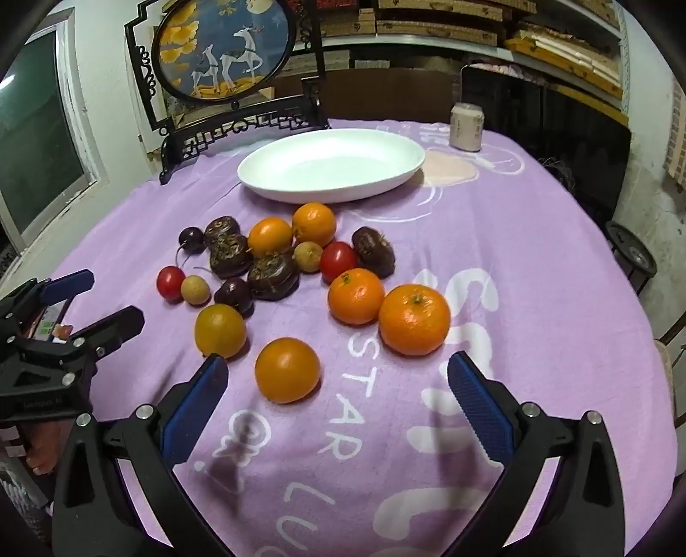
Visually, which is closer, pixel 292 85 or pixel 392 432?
pixel 392 432

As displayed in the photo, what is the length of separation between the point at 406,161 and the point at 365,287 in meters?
0.252

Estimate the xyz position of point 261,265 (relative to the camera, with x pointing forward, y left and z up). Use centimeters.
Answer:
(19.7, 6.0, 1.2)

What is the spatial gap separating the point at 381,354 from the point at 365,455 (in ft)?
0.213

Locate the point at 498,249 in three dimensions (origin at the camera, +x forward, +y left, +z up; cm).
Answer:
(21.4, -14.8, 2.8)

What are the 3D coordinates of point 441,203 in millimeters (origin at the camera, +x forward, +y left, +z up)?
(278, -116, 88)

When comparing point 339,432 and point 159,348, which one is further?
point 159,348

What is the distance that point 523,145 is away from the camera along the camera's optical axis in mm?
1928

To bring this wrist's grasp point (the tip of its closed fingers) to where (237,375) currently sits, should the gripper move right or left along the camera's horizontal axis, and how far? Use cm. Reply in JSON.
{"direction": "left", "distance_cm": 6.8}

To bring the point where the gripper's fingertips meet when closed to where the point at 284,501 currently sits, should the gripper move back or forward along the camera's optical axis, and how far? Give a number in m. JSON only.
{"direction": "back", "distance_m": 0.031}

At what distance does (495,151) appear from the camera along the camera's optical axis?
407 millimetres

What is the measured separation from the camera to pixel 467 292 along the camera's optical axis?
18.2cm

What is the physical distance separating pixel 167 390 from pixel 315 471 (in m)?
0.117

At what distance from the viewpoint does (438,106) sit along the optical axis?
2.959ft

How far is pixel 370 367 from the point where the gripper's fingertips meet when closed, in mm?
36

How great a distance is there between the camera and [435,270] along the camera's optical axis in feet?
0.676

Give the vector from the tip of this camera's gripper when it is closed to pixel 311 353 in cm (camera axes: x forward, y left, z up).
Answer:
(0.7, 1.6, -0.3)

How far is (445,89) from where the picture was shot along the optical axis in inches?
33.04

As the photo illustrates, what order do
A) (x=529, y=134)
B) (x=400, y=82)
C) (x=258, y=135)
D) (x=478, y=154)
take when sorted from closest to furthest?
1. (x=478, y=154)
2. (x=258, y=135)
3. (x=400, y=82)
4. (x=529, y=134)

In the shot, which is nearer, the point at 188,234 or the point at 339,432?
the point at 339,432

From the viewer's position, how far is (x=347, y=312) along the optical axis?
0.538ft

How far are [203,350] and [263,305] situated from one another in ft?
0.200

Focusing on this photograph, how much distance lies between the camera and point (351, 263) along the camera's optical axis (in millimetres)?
195

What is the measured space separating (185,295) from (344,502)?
0.189m

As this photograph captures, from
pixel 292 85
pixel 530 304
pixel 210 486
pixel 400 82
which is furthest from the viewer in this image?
pixel 292 85

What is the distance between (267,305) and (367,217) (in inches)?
5.39

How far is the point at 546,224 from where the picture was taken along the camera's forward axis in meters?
0.234
